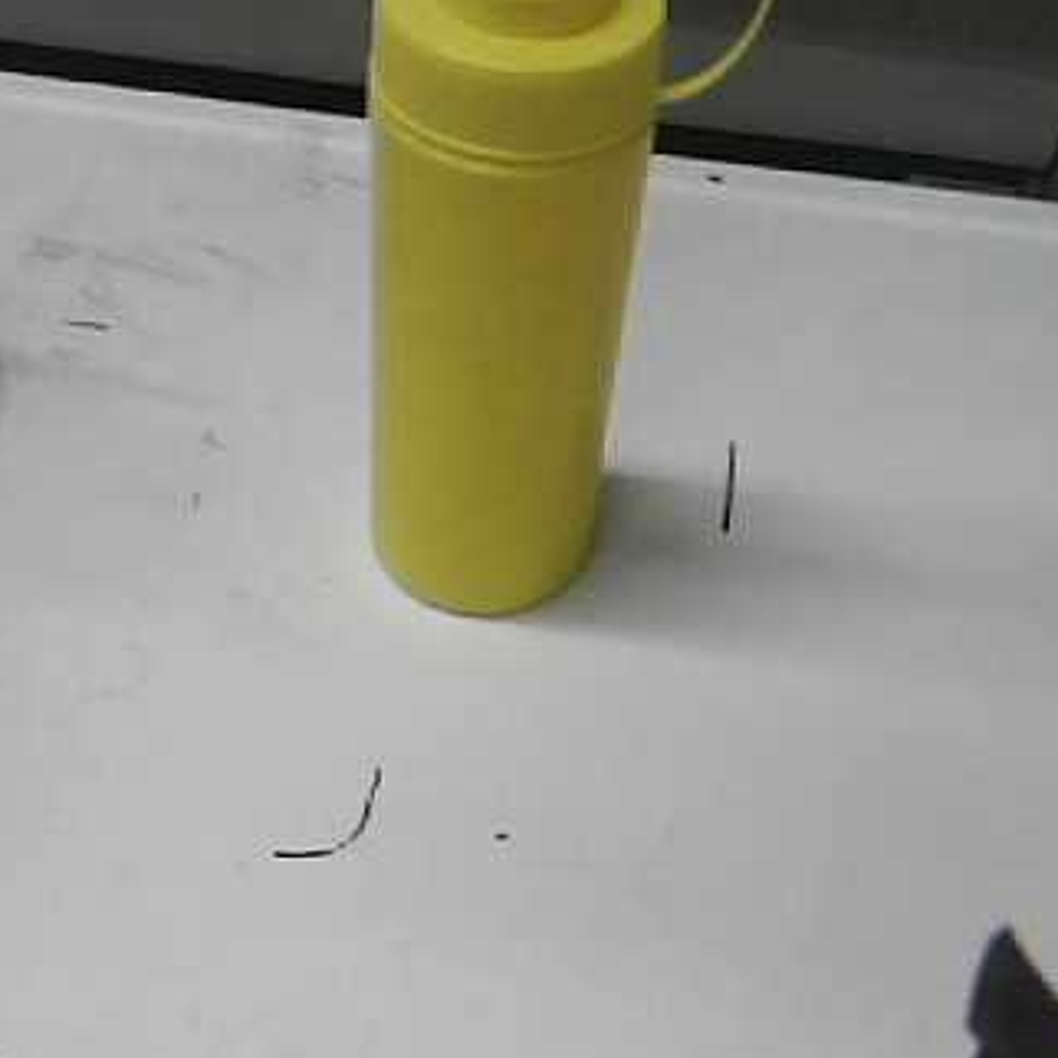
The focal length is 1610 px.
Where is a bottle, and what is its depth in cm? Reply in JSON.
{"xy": [517, 47], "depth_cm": 32.4}
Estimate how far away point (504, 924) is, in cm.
38.7
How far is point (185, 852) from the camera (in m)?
0.397
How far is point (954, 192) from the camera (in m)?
0.583
